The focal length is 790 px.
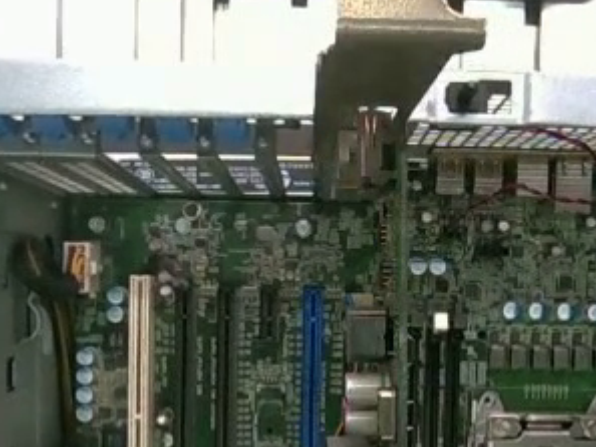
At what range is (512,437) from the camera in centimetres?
37.2

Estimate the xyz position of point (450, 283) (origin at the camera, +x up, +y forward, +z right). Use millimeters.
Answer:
(-29, 382, 74)

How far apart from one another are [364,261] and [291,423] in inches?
3.41

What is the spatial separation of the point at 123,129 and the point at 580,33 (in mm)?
256

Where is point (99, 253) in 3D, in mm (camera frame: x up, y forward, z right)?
(-15, 382, -95)

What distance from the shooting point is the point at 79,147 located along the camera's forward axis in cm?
28.3

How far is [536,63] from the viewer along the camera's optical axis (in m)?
0.41

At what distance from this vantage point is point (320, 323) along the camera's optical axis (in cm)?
37.8

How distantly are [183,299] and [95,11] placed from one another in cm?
15.8

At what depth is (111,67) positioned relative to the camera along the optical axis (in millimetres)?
243

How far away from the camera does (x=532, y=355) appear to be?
375mm

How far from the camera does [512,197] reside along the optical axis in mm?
382

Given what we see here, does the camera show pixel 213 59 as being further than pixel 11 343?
Yes

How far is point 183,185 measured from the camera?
0.35 m

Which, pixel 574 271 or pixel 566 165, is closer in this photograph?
pixel 566 165

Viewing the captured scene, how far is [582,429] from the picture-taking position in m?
0.37

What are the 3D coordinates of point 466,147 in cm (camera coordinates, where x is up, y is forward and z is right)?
(3.2, 34.7, 7.3)

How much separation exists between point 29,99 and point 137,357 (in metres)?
0.16

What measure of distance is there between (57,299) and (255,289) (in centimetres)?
9.3

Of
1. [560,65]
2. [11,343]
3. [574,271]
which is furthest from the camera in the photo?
[560,65]

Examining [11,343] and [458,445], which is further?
[458,445]

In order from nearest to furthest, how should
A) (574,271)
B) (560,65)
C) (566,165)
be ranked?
(566,165), (574,271), (560,65)

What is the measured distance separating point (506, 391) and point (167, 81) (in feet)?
0.75
